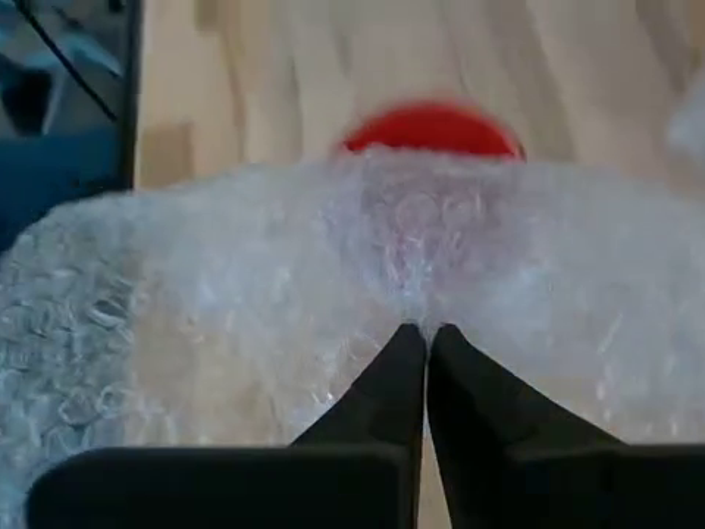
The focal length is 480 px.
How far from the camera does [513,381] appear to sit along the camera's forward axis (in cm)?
7.5

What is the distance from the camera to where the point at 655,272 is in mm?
244

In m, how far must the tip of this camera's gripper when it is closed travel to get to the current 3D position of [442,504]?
0.166

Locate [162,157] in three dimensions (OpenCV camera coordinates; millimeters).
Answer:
(-147, -83, 380)

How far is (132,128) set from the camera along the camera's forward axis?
40.2cm

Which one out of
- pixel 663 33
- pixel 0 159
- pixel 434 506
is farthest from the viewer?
pixel 0 159

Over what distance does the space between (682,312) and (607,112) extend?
0.445 feet

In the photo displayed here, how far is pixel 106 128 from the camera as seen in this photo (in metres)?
0.544

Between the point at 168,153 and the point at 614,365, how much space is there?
1.120 feet

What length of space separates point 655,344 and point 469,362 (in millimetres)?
204

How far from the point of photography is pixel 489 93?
0.324 metres

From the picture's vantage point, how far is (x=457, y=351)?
86 millimetres

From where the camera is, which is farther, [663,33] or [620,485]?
[663,33]

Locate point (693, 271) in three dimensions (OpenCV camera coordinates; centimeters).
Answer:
(18.2, 0.3, 24.1)

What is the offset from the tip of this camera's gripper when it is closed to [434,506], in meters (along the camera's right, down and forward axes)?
(0.023, 0.102, 0.127)

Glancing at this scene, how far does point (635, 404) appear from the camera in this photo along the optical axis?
0.743 feet

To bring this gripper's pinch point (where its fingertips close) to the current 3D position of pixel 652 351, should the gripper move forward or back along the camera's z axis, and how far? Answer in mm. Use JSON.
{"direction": "forward", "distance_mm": 124}

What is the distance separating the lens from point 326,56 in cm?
37.6

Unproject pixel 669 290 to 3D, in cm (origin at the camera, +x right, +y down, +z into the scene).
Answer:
(16.8, 1.4, 24.0)

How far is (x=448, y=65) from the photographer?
1.121 ft

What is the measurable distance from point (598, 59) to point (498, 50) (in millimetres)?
68

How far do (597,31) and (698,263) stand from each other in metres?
0.180

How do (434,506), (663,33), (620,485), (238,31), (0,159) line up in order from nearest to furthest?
1. (620,485)
2. (434,506)
3. (663,33)
4. (238,31)
5. (0,159)

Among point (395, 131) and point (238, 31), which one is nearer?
point (395, 131)

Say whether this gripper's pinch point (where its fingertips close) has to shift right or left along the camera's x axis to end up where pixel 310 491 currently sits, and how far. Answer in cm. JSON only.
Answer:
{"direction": "left", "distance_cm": 2.1}

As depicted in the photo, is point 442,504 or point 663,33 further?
point 663,33

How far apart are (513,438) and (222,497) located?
1.47 inches
